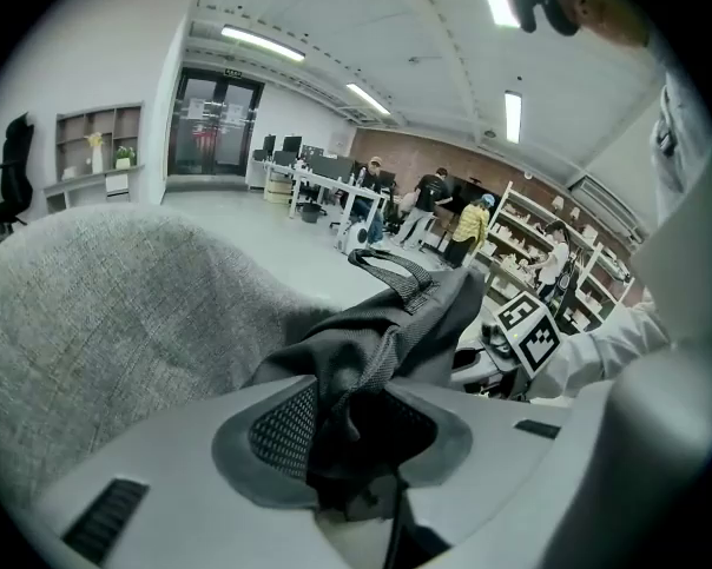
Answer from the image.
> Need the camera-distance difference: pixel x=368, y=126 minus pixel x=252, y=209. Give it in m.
The difference in camera distance, pixel x=368, y=126 minus pixel x=252, y=209, is 1.64 m.
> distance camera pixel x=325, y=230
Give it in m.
The camera sees pixel x=325, y=230 at a depth of 2.62 m.
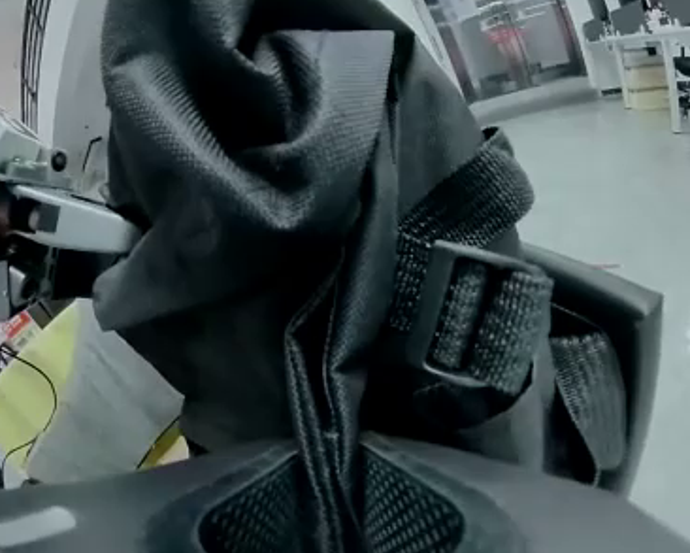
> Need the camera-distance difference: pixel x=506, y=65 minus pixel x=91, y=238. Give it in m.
The difference in camera distance, pixel x=506, y=65 minus pixel x=91, y=238, is 3.06 m.
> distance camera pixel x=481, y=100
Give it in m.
The camera sees pixel x=481, y=100 at a depth of 3.65 m.
